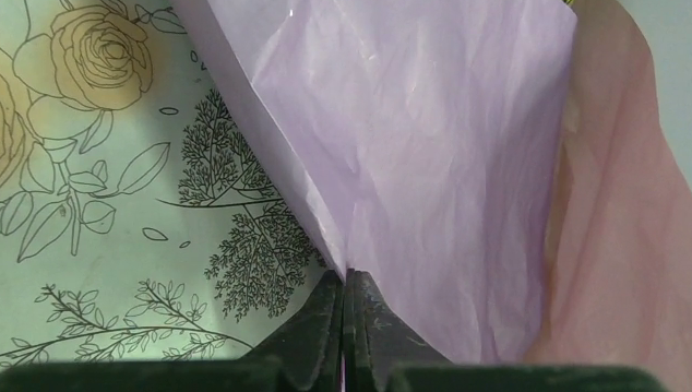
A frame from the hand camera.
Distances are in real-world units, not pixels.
The distance separating the spot at pixel (369, 130) and the spot at pixel (490, 232) is roughly 98 mm.
The straight-line distance between the spot at pixel (428, 93) and the spot at pixel (461, 16) is 38 mm.
distance from the spot at pixel (102, 69) to the spot at pixel (139, 336) is roughly 78 mm
The spot at pixel (490, 232) is at a depth of 240 mm.
The estimated depth of the spot at pixel (461, 16) from the camera is 206 mm.
The scene depth at the spot at pixel (102, 69) is 125 mm.
Checking the spot at pixel (139, 336) against the spot at pixel (439, 133), the farther from the camera turns out to be the spot at pixel (439, 133).
The range from the camera to the spot at pixel (428, 93) is 199 mm.
